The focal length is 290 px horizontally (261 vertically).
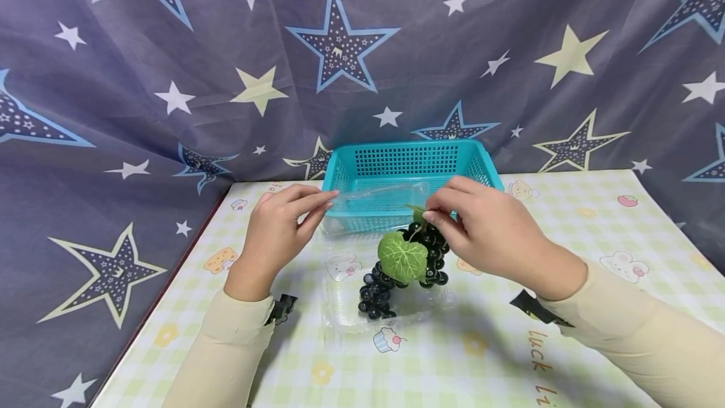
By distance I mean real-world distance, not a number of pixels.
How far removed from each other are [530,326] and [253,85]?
677 millimetres

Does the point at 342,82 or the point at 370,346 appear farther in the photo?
the point at 342,82

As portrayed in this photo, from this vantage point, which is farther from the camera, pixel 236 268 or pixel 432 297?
pixel 432 297

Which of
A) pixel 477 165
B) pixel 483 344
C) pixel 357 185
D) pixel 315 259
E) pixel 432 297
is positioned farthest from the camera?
pixel 357 185

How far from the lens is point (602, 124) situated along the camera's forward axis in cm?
61.4

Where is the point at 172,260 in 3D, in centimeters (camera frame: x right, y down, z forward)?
(-39.6, 13.0, 62.1)

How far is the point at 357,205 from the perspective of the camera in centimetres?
68.9

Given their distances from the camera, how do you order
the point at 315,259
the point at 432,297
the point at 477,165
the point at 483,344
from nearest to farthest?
the point at 483,344
the point at 432,297
the point at 315,259
the point at 477,165

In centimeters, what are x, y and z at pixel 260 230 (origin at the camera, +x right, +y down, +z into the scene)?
(-13.2, 3.8, 38.0)

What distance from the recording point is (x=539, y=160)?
0.691 meters

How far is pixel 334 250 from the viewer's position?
0.610 m

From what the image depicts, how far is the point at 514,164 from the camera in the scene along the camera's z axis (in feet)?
2.286

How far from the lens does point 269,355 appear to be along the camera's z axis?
47.3cm

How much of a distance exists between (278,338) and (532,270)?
0.411m

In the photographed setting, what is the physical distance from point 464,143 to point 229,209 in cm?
60.3

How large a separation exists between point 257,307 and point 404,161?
0.519m

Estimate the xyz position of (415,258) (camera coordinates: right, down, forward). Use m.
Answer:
(0.067, 0.076, 0.363)

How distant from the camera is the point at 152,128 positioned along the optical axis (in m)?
0.537

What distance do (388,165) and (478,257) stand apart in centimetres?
49.4

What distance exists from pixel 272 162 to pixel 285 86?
23.9 cm

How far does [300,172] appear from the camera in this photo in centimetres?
81.6

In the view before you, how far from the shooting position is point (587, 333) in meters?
0.270

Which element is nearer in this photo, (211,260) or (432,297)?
(432,297)
